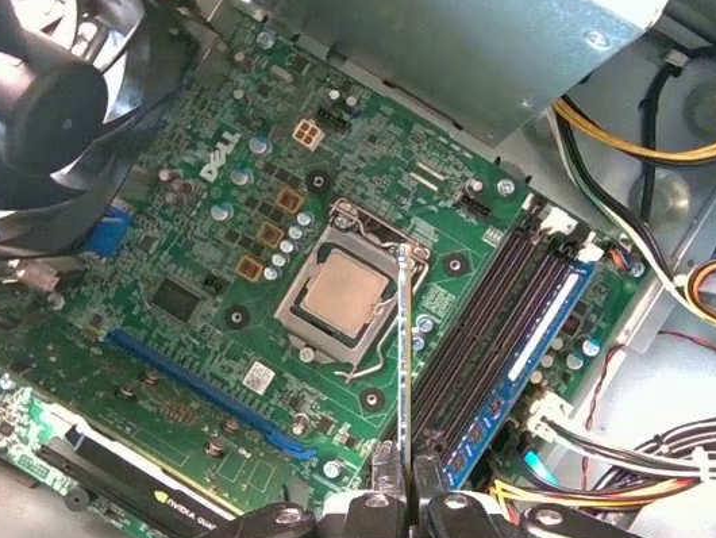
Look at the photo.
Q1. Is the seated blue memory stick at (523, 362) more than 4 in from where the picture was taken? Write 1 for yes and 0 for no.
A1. 1

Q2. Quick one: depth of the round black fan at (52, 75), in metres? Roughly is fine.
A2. 0.14 m

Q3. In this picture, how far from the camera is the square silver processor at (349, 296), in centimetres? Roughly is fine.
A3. 25 cm

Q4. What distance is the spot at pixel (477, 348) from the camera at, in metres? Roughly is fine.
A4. 0.25 m

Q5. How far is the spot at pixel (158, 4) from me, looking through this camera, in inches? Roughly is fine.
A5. 7 in

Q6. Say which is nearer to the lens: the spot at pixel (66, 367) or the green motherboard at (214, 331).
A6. The spot at pixel (66, 367)

